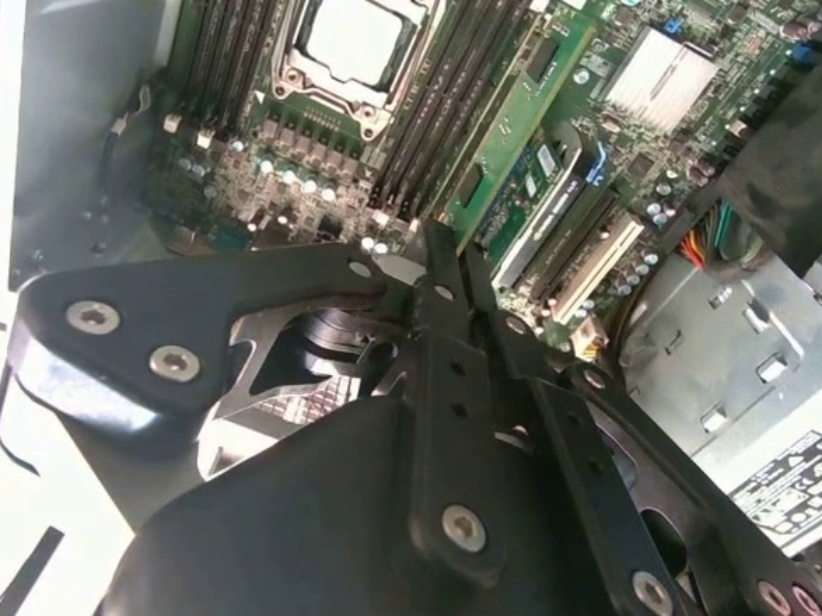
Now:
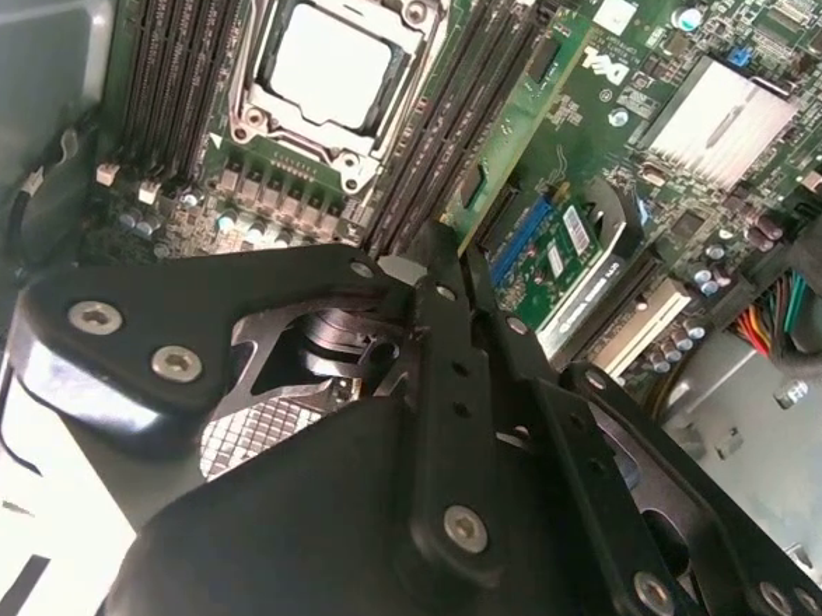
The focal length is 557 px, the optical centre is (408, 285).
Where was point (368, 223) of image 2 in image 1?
[382, 166]
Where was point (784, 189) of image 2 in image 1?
[717, 136]
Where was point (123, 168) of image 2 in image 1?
[185, 119]
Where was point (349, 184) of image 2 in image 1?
[366, 132]
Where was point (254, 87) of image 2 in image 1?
[292, 51]
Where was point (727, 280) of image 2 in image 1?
[673, 211]
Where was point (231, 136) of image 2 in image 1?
[272, 93]
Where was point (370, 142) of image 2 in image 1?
[384, 96]
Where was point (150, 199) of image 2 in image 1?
[206, 144]
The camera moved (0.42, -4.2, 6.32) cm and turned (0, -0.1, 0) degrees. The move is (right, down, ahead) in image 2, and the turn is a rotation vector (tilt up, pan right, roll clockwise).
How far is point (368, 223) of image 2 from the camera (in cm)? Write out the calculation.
Match in image 1: (382, 166)
Lens distortion: small
Corrected for the turn = (382, 166) rotated by (0, 0.1, 0) degrees = (383, 166)
Parallax in y = 166 − 223 = -57 px
Pixels from centre = 166 − 285 = -119 px
Depth = (focal length × move down − pixels from centre × move ahead) ÷ parallax = (557 × (-4.2) − (-119) × 6.32) ÷ (-57) = (-2339.4 − (-752.08)) ÷ (-57) = -1587.32 ÷ (-57) = 27.8 cm
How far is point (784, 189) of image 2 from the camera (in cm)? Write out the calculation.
Match in image 1: (717, 136)
Lens distortion: small
Corrected for the turn = (717, 136) rotated by (0, 0.1, 0) degrees = (718, 136)
Parallax in x = 718 − 784 = -66 px
Pixels from centre = 718 − 408 = 310 px
Depth = (focal length × move right − pixels from centre × move ahead) ÷ parallax = (557 × 0.42 − 310 × 6.32) ÷ (-66) = (233.94 − 1959.2) ÷ (-66) = -1725.26 ÷ (-66) = 26.1 cm
